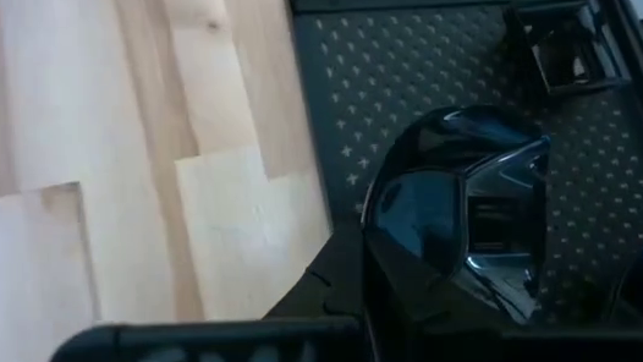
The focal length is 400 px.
1. How far back from the lens is the small glossy black angular plate at (x=461, y=224) in centimeters?
It's roughly 12.8 cm from the lens.
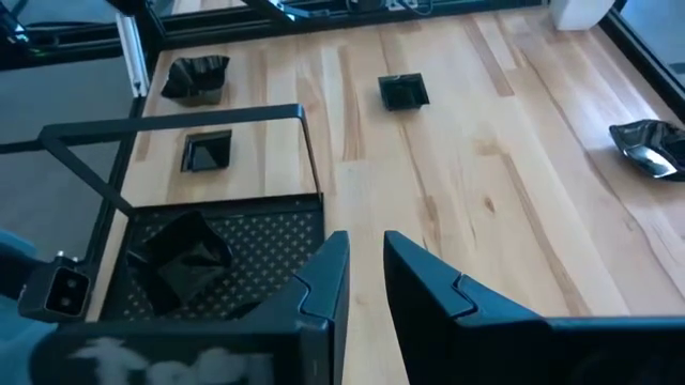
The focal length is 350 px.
2. How far back from the lens is the small square plate at (x=404, y=91) in centimeters?
It's roughly 48.8 cm from the lens.
